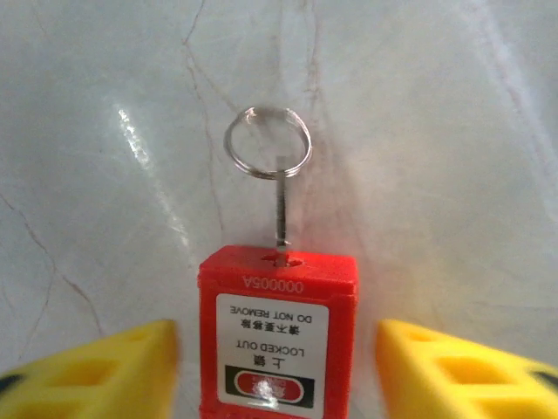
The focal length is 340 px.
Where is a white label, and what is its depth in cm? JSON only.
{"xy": [272, 340], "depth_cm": 7.5}
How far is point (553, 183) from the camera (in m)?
0.082
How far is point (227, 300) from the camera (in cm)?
7.8
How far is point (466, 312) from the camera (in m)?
0.091
